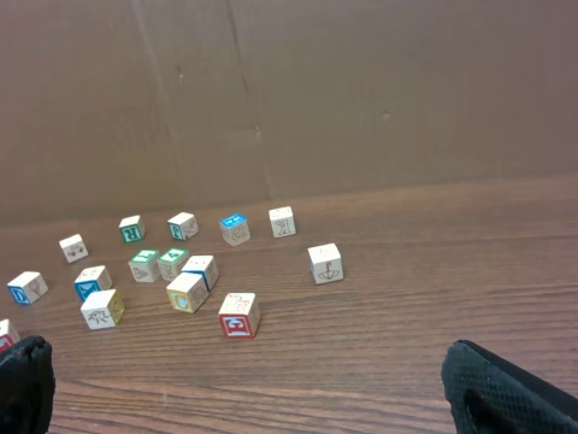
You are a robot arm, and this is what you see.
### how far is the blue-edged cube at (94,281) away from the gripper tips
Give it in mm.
430

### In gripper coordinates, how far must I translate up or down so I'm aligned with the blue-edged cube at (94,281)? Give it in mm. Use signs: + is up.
-198

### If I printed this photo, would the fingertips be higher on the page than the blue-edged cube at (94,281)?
no

